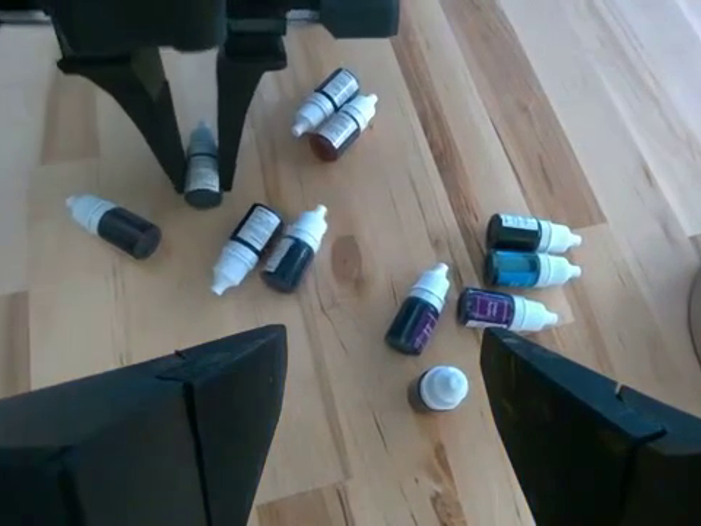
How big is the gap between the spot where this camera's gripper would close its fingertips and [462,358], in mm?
138

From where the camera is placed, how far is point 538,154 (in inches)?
11.28

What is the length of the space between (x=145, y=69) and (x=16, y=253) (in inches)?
4.56

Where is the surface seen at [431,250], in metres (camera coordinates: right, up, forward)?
(0.044, 0.007, 0.256)

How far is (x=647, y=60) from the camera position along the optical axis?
0.324 meters

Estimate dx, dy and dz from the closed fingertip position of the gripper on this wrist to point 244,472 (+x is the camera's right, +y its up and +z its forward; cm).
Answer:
(-2.7, -1.5, -3.3)

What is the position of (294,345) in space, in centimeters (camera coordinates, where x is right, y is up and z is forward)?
(-2.7, -4.0, 23.0)

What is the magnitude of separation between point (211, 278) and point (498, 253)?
0.146 metres

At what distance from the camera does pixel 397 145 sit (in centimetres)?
27.9

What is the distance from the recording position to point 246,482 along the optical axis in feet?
0.254

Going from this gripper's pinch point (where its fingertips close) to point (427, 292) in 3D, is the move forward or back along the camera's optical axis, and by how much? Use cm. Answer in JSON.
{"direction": "forward", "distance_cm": 12.0}

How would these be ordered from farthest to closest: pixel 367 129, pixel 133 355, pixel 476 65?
pixel 476 65 → pixel 367 129 → pixel 133 355

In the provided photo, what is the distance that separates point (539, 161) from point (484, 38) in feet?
0.321

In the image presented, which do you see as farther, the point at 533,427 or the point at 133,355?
the point at 133,355

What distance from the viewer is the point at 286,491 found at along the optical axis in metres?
0.207

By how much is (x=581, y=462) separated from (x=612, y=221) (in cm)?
24.3

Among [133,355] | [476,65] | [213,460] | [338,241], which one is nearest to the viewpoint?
[213,460]

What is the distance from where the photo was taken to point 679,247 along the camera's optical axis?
273mm

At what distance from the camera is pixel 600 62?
1.047 feet

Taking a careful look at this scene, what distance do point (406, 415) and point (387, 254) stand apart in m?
0.082

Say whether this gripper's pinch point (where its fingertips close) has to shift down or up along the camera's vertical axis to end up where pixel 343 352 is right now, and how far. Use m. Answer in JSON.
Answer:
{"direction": "down", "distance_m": 0.025}

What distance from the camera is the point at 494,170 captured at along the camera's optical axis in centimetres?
27.9

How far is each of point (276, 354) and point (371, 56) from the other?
256 millimetres

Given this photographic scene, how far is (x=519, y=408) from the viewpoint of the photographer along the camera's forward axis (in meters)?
0.087

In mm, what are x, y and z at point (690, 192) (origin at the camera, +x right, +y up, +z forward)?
(207, 43, 288)

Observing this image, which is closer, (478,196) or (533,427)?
(533,427)

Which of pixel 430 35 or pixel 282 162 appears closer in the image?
pixel 282 162
